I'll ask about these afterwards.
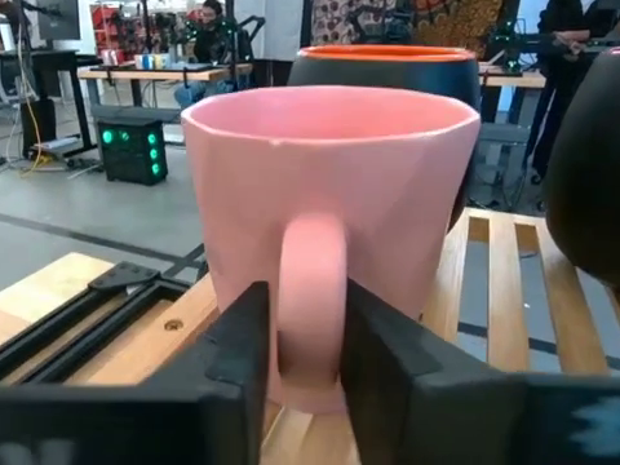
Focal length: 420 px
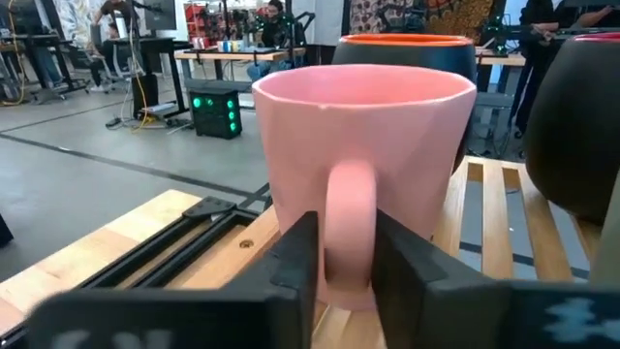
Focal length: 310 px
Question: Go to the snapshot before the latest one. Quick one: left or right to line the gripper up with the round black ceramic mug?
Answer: Right.

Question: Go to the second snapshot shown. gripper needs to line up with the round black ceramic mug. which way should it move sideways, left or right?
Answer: Right.

